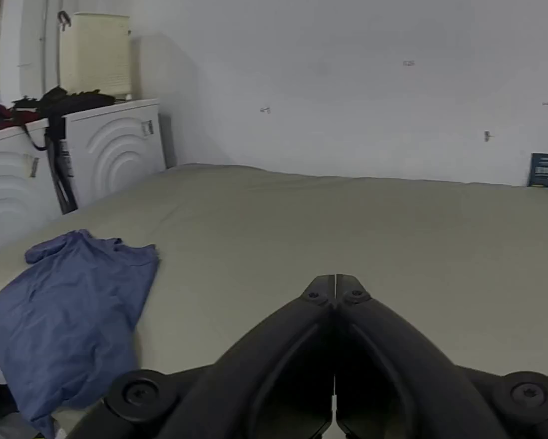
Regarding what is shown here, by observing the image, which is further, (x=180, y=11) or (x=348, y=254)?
(x=180, y=11)

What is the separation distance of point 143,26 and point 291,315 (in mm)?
1929

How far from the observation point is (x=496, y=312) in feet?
1.21

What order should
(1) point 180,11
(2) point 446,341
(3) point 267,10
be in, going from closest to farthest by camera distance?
1. (2) point 446,341
2. (3) point 267,10
3. (1) point 180,11

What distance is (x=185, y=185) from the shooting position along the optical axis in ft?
3.59

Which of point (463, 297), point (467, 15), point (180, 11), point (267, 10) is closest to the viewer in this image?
point (463, 297)

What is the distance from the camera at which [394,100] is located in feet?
3.19

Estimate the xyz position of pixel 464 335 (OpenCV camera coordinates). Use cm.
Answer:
(28.1, 20.0, 35.7)

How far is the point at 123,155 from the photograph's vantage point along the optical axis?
4.018 feet

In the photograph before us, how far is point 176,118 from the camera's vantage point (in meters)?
1.51

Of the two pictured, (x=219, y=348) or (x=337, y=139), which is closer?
(x=219, y=348)

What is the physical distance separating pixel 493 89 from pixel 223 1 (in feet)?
4.33

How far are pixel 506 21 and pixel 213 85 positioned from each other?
4.549 feet

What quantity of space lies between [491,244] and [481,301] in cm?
21.5

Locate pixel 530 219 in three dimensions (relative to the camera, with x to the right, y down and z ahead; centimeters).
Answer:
(71.6, 4.1, 57.9)

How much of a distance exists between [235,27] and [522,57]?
1294mm

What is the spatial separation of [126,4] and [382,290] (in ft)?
6.95

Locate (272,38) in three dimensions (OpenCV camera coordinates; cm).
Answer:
(-3.8, -79.0, 108.2)

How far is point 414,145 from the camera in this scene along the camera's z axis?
101.5 cm

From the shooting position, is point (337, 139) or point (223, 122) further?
point (223, 122)

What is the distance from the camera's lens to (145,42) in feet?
4.63

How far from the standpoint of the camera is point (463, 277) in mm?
469

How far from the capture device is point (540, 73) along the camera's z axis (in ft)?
2.11
